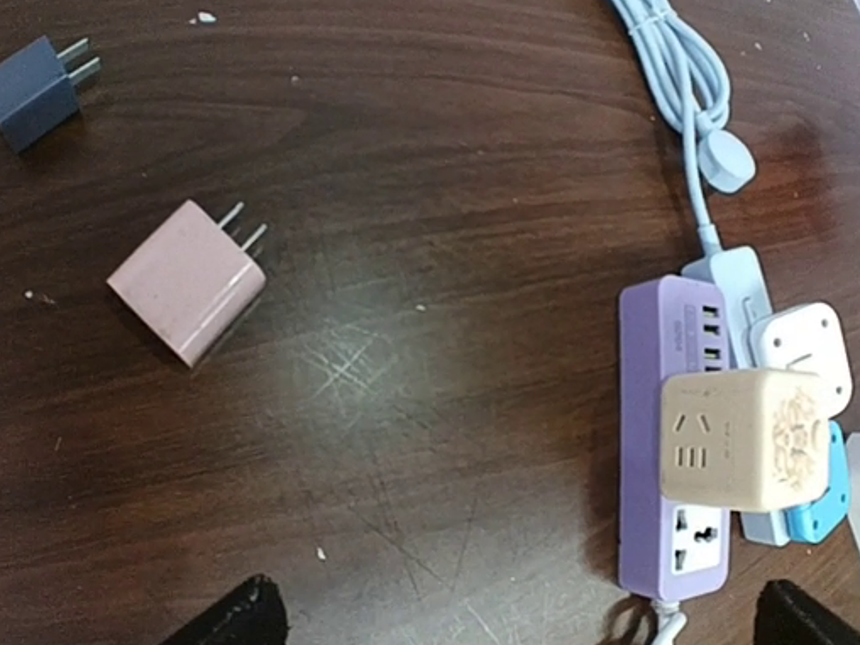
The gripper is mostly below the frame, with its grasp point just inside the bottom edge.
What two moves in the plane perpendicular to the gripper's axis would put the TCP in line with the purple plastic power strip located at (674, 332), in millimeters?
right 73 mm, down 26 mm
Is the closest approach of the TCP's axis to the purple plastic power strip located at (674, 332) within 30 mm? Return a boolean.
false
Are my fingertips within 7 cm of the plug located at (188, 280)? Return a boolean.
false
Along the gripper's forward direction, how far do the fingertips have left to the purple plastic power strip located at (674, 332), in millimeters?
177 mm
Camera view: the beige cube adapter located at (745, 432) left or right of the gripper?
right
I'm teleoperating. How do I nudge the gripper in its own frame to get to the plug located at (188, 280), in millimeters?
left 112 mm, up 29 mm, forward 97 mm
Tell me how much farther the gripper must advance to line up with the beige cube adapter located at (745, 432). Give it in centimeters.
10.5 cm
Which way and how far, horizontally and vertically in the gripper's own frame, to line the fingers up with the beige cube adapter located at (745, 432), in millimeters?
right 86 mm, down 35 mm
